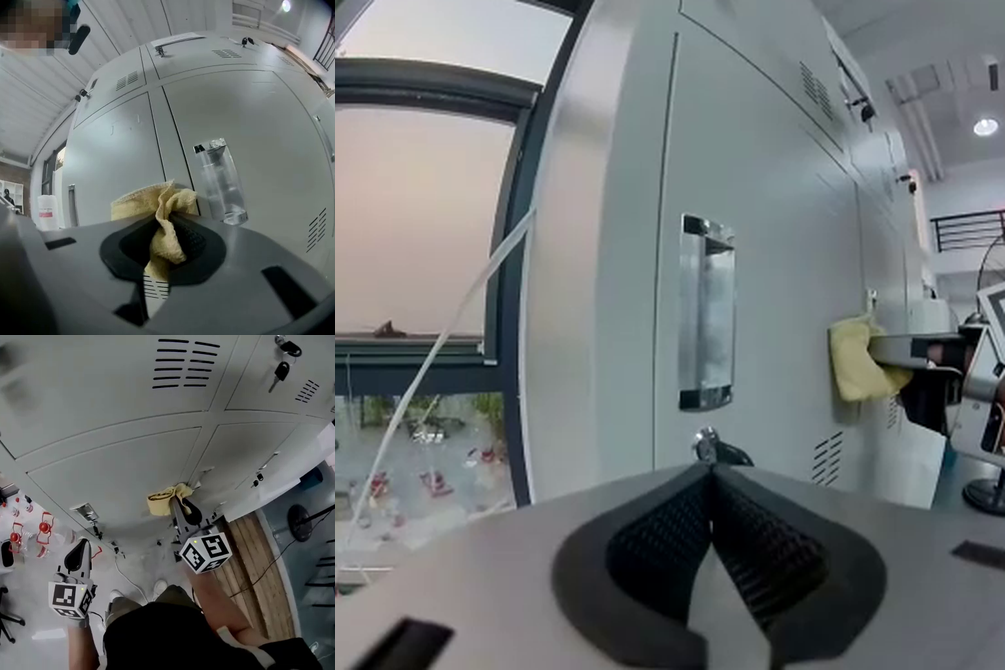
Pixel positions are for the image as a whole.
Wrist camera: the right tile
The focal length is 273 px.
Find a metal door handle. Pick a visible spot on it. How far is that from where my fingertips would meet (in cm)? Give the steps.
Where the fingertips would meet: pixel (723, 459), depth ~ 11.0 cm
Metal door handle: pixel (706, 313), depth ~ 15.4 cm
Forward = object depth - fingertip depth = 15.4 - 11.0 = 4.4 cm
Right of the fingertips ~ -0.7 cm
Down from the fingertips ~ -6.5 cm
Total distance = sqrt(forward**2 + right**2 + down**2) = sqrt(4.4**2 + (-0.7)**2 + (-6.5)**2) = 7.9 cm
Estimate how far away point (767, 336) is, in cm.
19.2
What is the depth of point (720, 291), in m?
0.161
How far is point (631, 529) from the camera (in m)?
0.064
